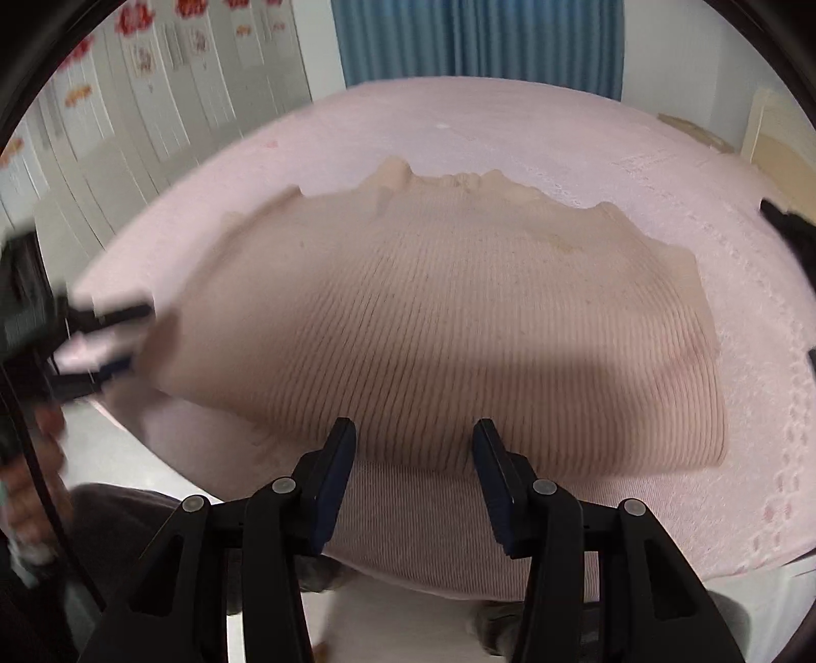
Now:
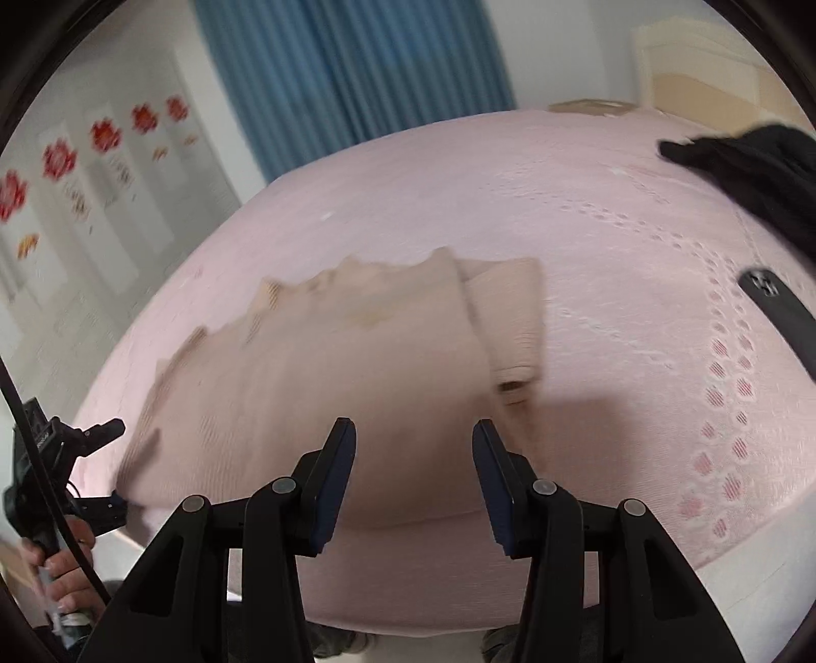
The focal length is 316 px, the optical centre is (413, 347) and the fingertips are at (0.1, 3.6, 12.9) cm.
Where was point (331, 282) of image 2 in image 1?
[480, 187]
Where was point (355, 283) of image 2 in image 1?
[512, 199]
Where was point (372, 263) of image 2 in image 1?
[527, 186]
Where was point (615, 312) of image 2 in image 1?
[737, 330]
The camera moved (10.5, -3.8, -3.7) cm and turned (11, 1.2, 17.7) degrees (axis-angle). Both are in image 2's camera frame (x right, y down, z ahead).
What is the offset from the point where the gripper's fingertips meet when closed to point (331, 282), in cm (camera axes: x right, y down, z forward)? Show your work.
Same point in image 1: (480, 187)
Lens distortion: large, but it mostly cancels out here
Corrected for the turn = (480, 187) rotated by (-11, -1.2, -17.7) degrees = (430, 246)
Disparity in x = 430 − 331 = 99 px
Pixels from centre = 430 − 413 = 17 px
Depth = (focal length × move right − pixels from centre × move ahead) / disparity = (316 × 10.5 − 17 × (-3.7)) / 99 = (3318 − (-62.9)) / 99 = 3380.9 / 99 = 34.2 cm
Right of the camera ≈ -9.3 cm
Down from the camera ≈ -7.2 cm
Offset = (right, down, depth) − fingertips = (-9.3, -7.2, 34.2) − (0.1, 3.6, 12.9) = (-9.4, -10.8, 21.3) cm
Between the fingers? no
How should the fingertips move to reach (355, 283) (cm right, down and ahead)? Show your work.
Same point in image 1: (512, 199)
Lens distortion: large, but it mostly cancels out here
Corrected for the turn = (512, 199) rotated by (-11, -1.2, -17.7) degrees = (461, 248)
Disparity in x = 461 − 355 = 106 px
Pixels from centre = 461 − 413 = 48 px
Depth = (focal length × move right − pixels from centre × move ahead) / disparity = (316 × 10.5 − 48 × (-3.7)) / 106 = (3318 − (-177.6)) / 106 = 3495.6 / 106 = 33.0 cm
Right of the camera ≈ -6.2 cm
Down from the camera ≈ -6.8 cm
Offset = (right, down, depth) − fingertips = (-6.2, -6.8, 33.0) − (0.1, 3.6, 12.9) = (-6.3, -10.4, 20.1) cm
Between the fingers? no
